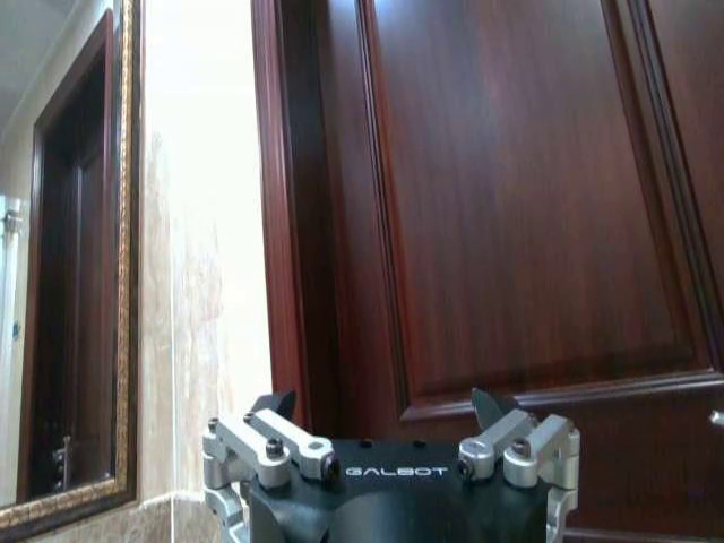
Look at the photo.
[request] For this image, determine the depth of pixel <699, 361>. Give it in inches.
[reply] around 17.0 in
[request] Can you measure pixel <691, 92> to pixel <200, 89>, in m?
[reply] around 1.002 m
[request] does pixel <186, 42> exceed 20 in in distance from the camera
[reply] yes
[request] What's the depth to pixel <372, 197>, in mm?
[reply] around 729 mm
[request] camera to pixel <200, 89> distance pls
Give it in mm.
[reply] around 961 mm
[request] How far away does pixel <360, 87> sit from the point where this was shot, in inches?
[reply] around 30.5 in
